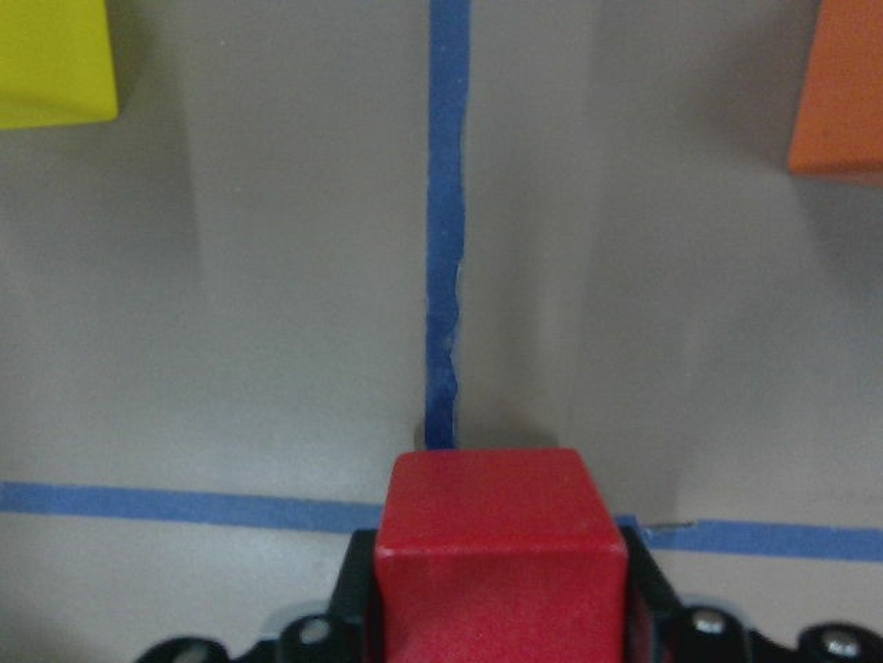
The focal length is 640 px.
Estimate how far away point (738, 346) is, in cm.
16.4
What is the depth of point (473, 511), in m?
0.137
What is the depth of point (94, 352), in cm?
18.2
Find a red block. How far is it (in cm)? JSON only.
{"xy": [501, 562], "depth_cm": 12.5}
